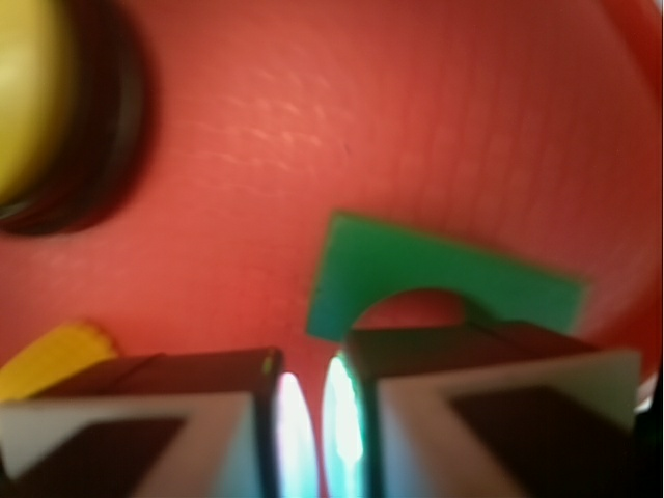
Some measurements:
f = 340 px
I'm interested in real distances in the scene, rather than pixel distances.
The Euclidean distance from the spot at pixel 517,176 to the spot at pixel 197,266 measures 0.106 metres.
From the viewpoint of this photo, the spot at pixel 517,176 is 0.103 metres away.
Looking through the camera, the spot at pixel 597,228 is about 0.103 metres away.
